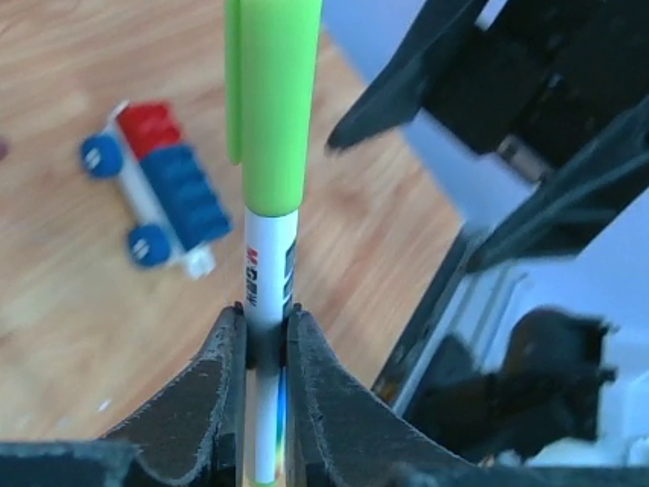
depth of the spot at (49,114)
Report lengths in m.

0.401 m

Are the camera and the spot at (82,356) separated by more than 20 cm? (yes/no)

yes

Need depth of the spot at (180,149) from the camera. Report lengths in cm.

40.0 cm

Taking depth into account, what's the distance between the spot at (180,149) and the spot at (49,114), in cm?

8.7 cm

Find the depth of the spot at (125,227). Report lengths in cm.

40.7 cm

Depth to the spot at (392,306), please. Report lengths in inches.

23.0 in

